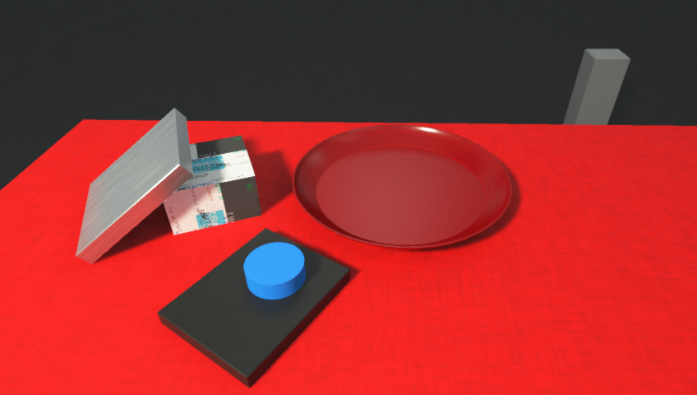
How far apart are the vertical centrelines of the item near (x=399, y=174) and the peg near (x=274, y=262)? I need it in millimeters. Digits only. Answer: 121
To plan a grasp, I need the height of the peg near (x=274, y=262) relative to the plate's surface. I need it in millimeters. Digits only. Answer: 11
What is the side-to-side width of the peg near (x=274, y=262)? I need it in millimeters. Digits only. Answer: 34
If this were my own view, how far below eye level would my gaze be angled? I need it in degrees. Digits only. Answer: 36
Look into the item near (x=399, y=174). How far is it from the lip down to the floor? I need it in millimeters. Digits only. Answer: 13
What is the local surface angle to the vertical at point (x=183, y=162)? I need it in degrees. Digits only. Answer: 35
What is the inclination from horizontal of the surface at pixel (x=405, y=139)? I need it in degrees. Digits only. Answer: 35
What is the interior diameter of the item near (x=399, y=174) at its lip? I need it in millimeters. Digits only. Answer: 154
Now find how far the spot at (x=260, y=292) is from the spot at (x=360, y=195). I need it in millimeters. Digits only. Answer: 115
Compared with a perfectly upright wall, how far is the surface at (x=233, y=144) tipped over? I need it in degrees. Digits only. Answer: 90
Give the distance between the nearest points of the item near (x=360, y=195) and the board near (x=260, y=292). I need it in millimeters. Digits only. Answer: 16
